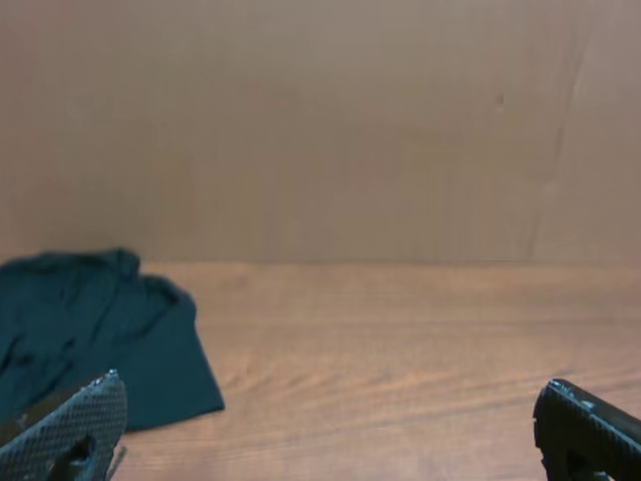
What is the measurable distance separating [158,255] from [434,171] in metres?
0.409

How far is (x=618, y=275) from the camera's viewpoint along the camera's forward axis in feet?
2.102

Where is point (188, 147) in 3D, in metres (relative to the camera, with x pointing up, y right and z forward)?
(0.119, -0.168, 0.561)

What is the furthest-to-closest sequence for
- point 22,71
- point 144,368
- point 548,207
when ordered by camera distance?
point 548,207 > point 22,71 > point 144,368

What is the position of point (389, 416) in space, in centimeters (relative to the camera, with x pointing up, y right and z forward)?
(-14.9, 5.8, 36.5)

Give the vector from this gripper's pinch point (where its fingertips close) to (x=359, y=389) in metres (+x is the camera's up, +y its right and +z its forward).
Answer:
(-0.102, 0.034, 0.300)

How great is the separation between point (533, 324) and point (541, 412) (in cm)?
46.7

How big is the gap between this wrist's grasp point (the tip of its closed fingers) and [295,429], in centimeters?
28.2

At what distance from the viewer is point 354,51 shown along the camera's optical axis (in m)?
0.521

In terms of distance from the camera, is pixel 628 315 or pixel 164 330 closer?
pixel 164 330

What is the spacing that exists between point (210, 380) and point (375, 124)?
365mm

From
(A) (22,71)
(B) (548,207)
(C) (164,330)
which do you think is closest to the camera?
(C) (164,330)

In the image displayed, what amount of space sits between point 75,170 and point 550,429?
615mm

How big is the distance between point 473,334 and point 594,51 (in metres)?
0.398

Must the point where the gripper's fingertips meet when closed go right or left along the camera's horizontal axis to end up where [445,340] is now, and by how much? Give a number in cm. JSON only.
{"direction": "right", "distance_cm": 13.5}

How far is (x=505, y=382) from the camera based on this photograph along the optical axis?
1.343 feet

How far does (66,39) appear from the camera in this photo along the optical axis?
1.630 feet

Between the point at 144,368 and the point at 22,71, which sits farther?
the point at 22,71

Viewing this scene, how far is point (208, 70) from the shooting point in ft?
1.705

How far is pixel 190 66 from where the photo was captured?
0.517 m

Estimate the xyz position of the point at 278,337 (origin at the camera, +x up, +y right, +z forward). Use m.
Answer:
(-0.104, -0.045, 0.468)

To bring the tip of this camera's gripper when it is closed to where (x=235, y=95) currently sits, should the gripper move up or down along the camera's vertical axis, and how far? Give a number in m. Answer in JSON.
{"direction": "up", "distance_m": 0.212}

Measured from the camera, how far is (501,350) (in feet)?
1.501

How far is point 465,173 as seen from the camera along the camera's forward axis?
600 millimetres

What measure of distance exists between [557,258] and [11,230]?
801 mm

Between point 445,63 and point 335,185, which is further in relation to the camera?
point 335,185

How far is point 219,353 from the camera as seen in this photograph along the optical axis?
1.436 ft
